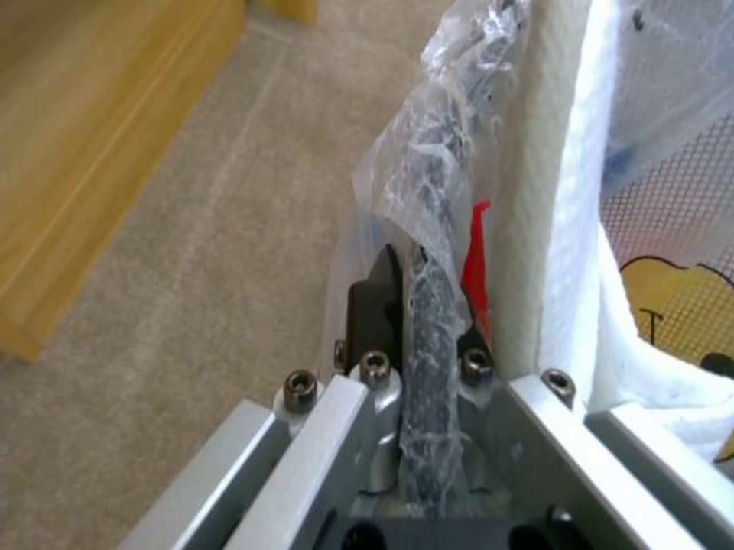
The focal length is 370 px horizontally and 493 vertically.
Operator: What's the 3D distance point [531, 388] to point [253, 457] in centimeters? Roughly is fine.
Robot: 7 cm
Operator: What's the 3D distance point [191, 82] to point [121, 115] in centimeters? Roughly is fine.
Robot: 15 cm
Operator: What's the 3D distance point [223, 263] to point [139, 112] in centimeters? Roughly is fine.
Robot: 19 cm
Operator: Depth to point [121, 115], please. In centimeters, please. Roughly is fine.
Robot: 49 cm
Operator: what depth is point [223, 263] at
In centimeters, please. Roughly is fine.
Robot: 53 cm
